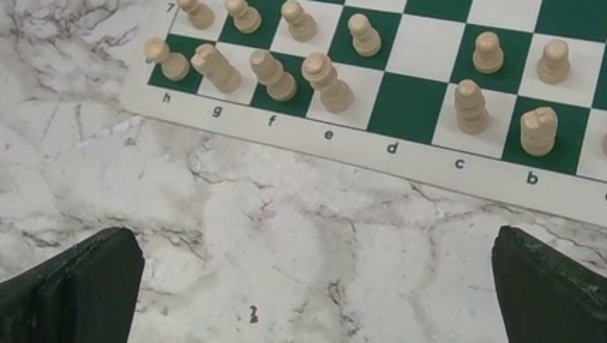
How far from the camera would you say the point at (113, 51) is?
[A] 16 in
[B] 7 in

A

What's the distance from my viewpoint to the point at (203, 250)?
[A] 24 in
[B] 43 in
[C] 14 in
[D] 76 in

C

Find the distance between the point at (328, 304) and the camera.
[A] 8 in
[B] 13 in

B

Checking: how far is the point at (356, 275) from my camera right now?
[A] 13 in
[B] 19 in
[C] 30 in
[D] 8 in

A

Give me the range from the camera to the point at (318, 244).
[A] 3 in
[B] 13 in
[C] 6 in
[D] 27 in

B

What's the camera depth reading for the point at (544, 239)?
[A] 19 in
[B] 31 in
[C] 12 in

C

distance camera the point at (371, 220)
[A] 20 in
[B] 13 in

B

